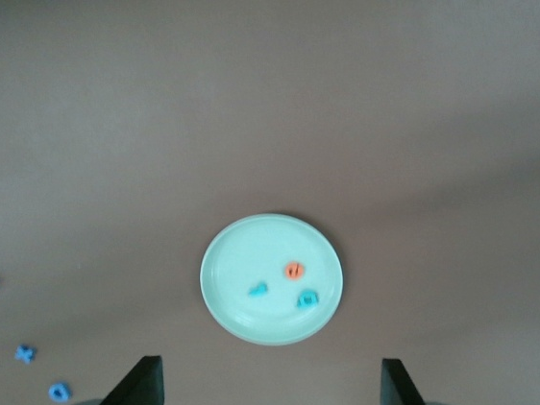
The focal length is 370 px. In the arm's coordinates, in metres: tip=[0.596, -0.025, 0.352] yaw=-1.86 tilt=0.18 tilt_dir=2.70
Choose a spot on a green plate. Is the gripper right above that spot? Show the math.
Green plate: pixel (238, 258)
Where the gripper would land: (296, 199)
Error right in the image ≈ -0.083 m
Error up in the image ≈ -0.083 m
Image right, in the arm's axes = (cos(yaw), sin(yaw)) = (cos(-1.86), sin(-1.86)) = (-0.285, -0.958)
Image up, in the arm's axes = (-sin(yaw), cos(yaw)) = (0.958, -0.285)
Move = error right × image right + error up × image up = -0.083 × (-0.285, -0.958) + (-0.083) × (0.958, -0.285) = (-0.056, 0.103) m
Target = tip + move = (0.596, -0.025) + (-0.056, 0.103) = (0.540, 0.078) m
Length of the move = √((-0.056)² + 0.103²) = 0.117 m
Lined up (within 0.02 m)? 0.117 ≥ 0.02, so no
